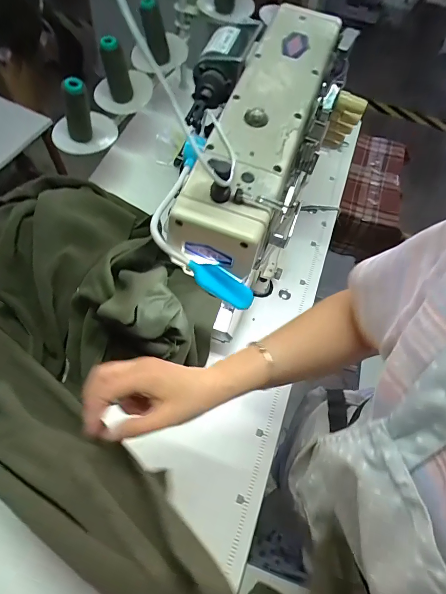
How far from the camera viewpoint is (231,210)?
345 mm

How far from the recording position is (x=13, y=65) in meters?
1.46

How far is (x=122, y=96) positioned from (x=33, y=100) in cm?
125.8

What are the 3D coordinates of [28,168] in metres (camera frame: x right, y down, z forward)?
(-0.781, -0.517, 1.425)

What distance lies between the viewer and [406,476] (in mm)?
224

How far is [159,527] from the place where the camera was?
0.31m

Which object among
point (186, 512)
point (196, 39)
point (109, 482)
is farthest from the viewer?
point (196, 39)

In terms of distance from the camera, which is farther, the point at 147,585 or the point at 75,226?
the point at 75,226

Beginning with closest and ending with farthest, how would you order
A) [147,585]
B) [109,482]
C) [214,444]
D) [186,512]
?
1. [147,585]
2. [109,482]
3. [186,512]
4. [214,444]

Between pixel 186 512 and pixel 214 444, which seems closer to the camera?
pixel 186 512

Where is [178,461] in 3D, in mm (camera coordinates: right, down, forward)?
(-67, 248, 532)

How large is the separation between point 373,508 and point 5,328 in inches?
22.47

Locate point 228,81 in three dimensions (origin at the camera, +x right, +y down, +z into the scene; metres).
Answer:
(0.008, -0.300, 0.493)

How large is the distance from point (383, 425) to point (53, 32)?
2.02m

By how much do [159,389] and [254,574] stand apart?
34.9cm

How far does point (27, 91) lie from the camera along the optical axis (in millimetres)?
1598

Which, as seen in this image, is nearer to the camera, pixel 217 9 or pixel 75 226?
pixel 75 226

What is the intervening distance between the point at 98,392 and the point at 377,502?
249mm

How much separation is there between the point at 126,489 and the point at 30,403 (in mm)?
190

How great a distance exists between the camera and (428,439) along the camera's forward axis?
0.21 metres

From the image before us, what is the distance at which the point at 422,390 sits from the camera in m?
0.21

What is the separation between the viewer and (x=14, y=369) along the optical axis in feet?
1.64

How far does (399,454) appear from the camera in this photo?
23.0cm
